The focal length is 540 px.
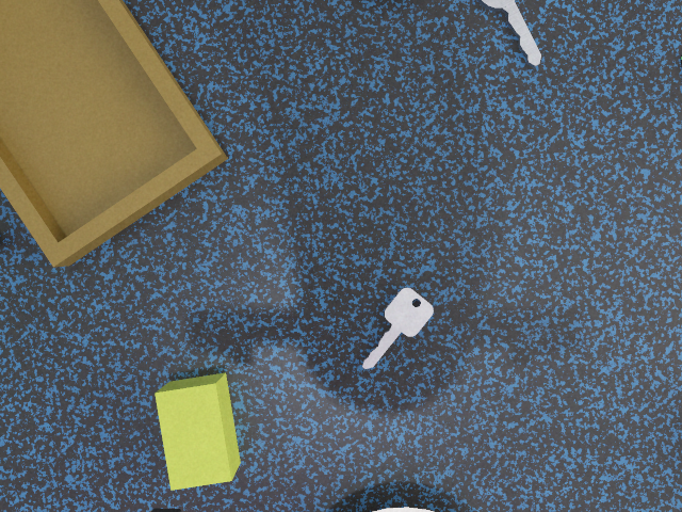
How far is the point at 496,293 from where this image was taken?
251 millimetres

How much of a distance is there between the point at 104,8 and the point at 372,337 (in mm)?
190

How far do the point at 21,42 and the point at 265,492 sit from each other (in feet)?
0.780

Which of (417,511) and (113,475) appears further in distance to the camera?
(113,475)

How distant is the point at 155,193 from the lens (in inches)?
9.38

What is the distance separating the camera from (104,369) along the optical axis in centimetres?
25.4

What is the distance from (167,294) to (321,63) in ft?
0.425

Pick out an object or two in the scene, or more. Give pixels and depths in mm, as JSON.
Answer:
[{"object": "key", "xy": [401, 321], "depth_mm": 249}, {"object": "block", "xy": [198, 431], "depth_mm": 234}, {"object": "tray", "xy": [90, 124], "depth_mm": 248}]

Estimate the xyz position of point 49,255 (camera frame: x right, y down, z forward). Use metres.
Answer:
(-0.130, 0.000, 0.239)

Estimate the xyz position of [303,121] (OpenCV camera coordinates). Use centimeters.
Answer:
(-1.8, -6.3, 25.0)

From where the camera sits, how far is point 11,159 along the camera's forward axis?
24.6cm

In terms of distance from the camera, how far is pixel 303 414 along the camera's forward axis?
0.830 feet

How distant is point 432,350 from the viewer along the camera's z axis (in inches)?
9.92

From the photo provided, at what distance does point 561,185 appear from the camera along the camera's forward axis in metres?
0.250

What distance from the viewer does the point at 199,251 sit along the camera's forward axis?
0.252 meters

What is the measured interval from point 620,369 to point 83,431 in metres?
0.254
